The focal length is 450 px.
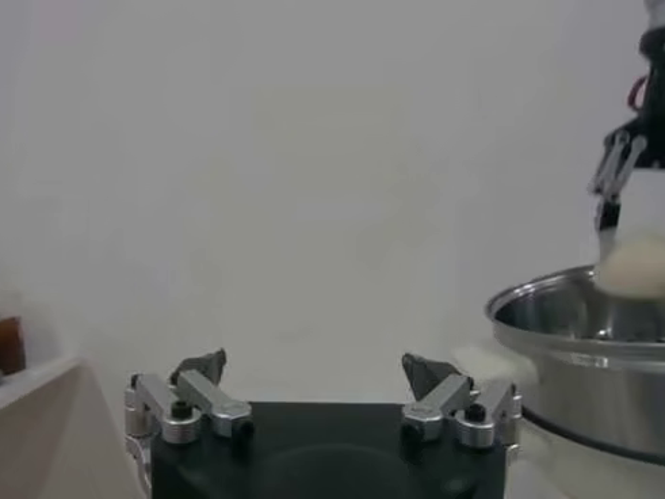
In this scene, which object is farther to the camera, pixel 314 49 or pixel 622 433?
pixel 314 49

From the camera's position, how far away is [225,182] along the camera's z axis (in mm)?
680

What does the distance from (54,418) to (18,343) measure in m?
0.158

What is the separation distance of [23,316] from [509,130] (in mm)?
825

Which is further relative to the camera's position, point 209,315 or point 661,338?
point 209,315

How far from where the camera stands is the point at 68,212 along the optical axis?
0.681 m

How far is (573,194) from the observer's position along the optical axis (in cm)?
68.8

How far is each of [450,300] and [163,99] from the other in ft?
1.771

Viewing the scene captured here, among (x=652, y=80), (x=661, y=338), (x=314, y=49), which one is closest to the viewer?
(x=652, y=80)

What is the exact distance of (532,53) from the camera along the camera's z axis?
667 mm

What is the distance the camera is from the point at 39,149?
67.0 centimetres

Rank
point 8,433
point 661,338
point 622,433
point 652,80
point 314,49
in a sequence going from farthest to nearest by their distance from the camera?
point 8,433 → point 314,49 → point 661,338 → point 652,80 → point 622,433

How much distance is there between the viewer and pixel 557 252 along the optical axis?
2.289 ft

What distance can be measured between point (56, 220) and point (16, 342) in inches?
7.80

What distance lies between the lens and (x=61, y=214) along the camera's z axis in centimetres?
68.2

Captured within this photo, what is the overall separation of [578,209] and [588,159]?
0.074 m

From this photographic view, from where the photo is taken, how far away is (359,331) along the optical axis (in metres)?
0.709

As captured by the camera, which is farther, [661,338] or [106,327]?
[106,327]

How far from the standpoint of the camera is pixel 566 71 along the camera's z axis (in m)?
0.670

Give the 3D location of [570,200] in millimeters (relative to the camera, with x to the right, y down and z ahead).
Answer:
(353, -73, 689)

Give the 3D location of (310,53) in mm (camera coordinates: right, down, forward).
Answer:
(-33, -291, 662)

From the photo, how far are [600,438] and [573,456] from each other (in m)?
0.028

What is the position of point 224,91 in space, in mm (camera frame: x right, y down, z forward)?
(-165, -239, 665)
